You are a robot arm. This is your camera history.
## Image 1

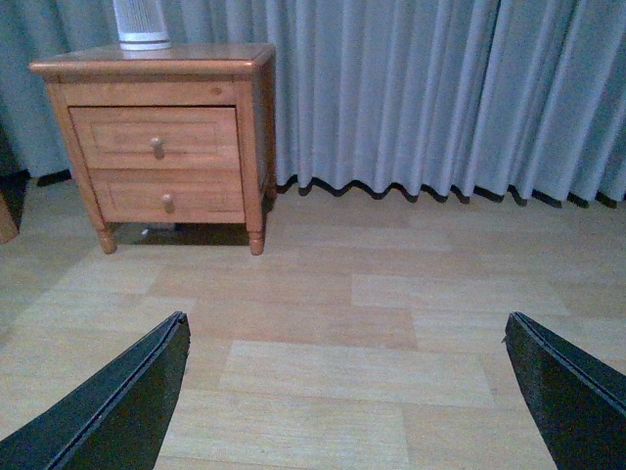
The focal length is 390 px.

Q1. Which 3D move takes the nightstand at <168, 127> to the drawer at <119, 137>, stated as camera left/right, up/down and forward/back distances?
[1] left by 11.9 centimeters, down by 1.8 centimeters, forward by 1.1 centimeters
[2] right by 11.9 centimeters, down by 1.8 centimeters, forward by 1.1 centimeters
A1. [1] left by 11.9 centimeters, down by 1.8 centimeters, forward by 1.1 centimeters

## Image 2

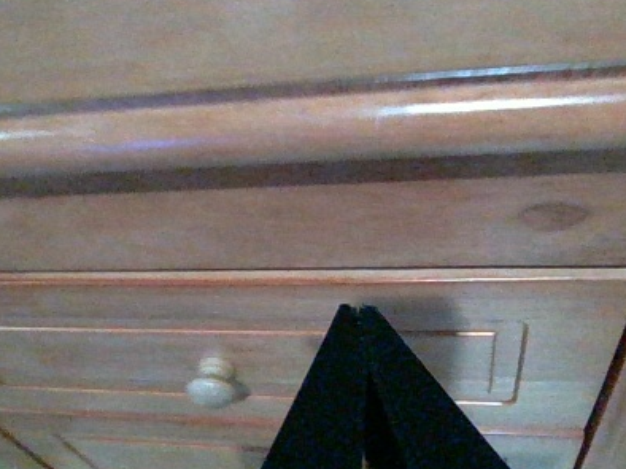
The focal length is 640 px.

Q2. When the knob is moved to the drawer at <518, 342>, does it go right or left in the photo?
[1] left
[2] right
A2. [2] right

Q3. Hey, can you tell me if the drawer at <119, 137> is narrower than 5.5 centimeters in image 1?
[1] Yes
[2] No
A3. [2] No

